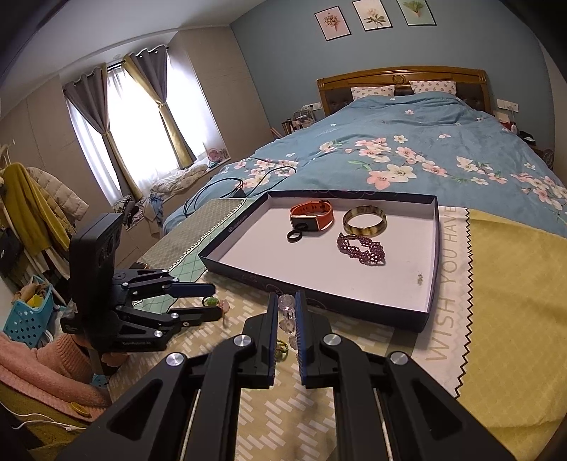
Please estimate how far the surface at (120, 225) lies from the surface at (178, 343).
Around 152mm
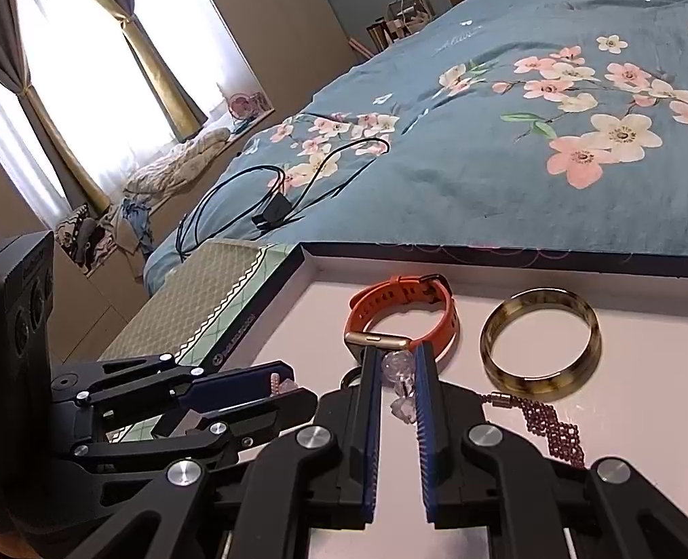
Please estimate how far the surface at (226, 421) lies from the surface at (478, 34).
Around 973mm
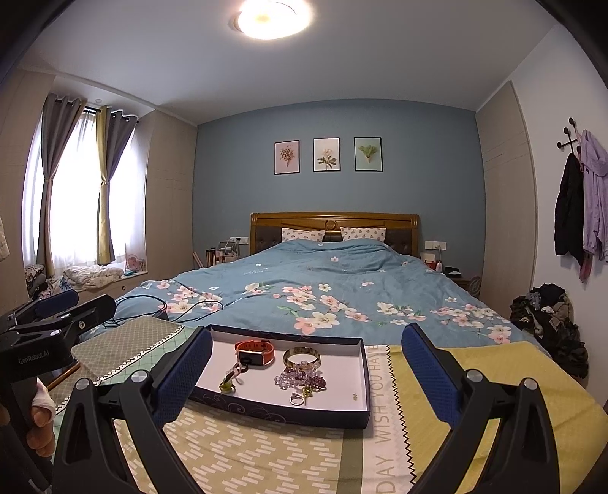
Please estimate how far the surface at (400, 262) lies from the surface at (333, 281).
Around 894mm
